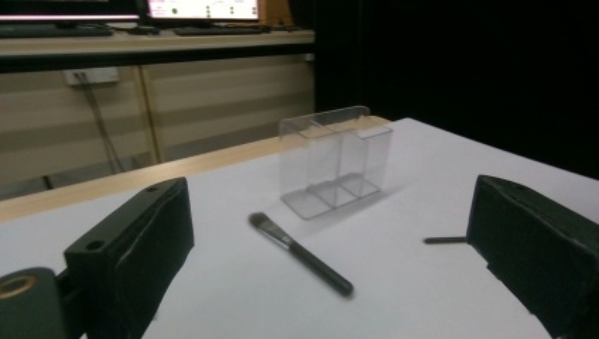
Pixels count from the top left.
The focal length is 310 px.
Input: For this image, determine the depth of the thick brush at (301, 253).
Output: About 28.7 cm
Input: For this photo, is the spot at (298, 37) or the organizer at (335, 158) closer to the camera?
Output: The organizer at (335, 158)
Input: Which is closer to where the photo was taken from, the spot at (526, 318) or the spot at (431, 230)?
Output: The spot at (526, 318)
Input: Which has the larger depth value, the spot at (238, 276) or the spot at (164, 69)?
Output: The spot at (164, 69)
